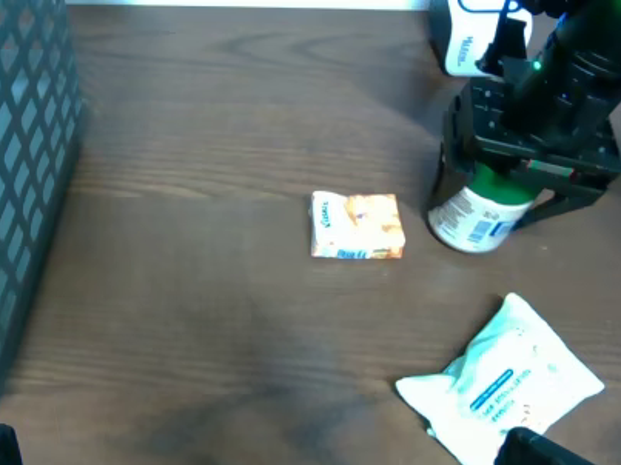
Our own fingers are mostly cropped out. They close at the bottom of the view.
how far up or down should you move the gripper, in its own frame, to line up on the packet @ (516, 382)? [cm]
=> 13.5 cm down
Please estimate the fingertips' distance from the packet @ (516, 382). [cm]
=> 29.3 cm
